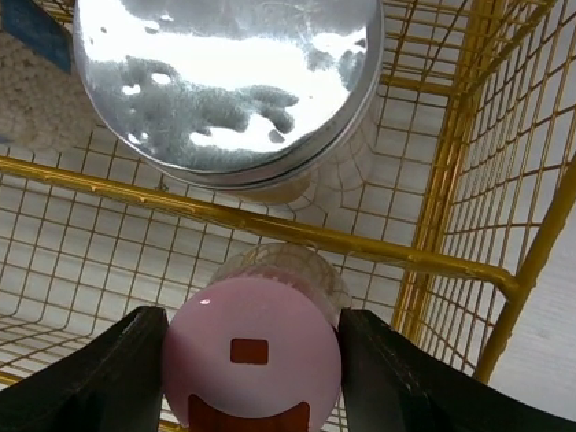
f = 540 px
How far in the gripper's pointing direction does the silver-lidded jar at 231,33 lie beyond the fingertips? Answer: The silver-lidded jar at 231,33 is 0.008 meters ahead.
